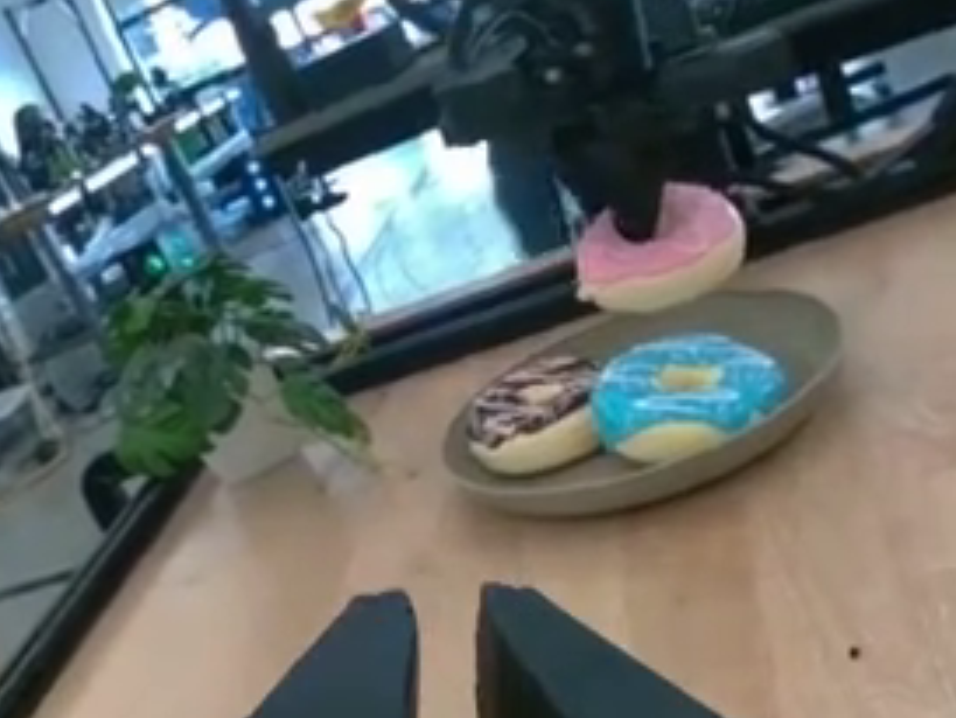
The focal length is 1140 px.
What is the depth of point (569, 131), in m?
0.507
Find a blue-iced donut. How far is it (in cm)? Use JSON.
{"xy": [688, 390], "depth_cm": 49.3}
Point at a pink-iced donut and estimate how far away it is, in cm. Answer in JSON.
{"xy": [649, 278], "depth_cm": 53.0}
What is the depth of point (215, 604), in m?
0.589
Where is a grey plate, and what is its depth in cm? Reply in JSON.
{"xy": [775, 320], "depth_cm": 57.1}
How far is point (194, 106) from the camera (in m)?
4.523
